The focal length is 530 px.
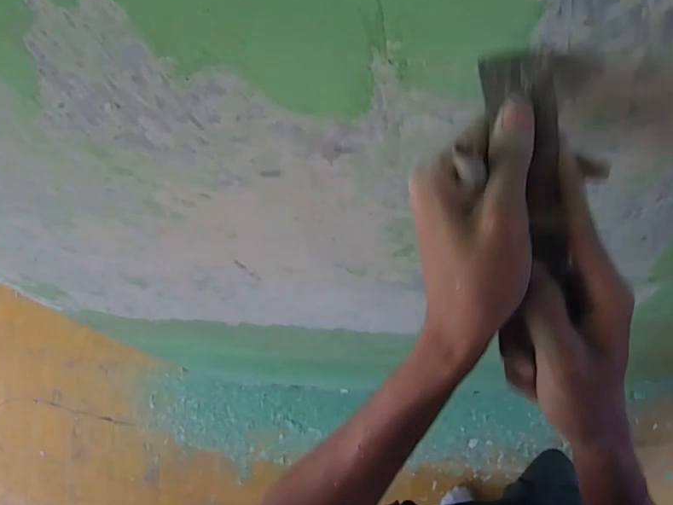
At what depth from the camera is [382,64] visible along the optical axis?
0.829 ft

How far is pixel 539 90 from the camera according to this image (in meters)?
0.24

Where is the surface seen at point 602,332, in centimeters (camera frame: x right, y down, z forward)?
(13.6, 4.6, 24.6)

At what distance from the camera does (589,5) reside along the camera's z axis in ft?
0.64

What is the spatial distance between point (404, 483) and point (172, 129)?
1371 millimetres

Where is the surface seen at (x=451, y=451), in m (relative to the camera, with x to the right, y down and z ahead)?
(0.327, 0.598, 1.448)

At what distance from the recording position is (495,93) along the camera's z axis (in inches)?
9.54

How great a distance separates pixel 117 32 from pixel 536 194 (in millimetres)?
241

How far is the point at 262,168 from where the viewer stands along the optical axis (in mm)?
366

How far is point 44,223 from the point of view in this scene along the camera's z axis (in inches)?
20.99

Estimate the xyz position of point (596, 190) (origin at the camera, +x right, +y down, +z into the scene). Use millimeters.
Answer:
(192, -42, 351)

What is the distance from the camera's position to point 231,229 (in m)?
0.48

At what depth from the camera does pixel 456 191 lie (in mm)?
247

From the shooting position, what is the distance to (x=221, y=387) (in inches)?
66.08
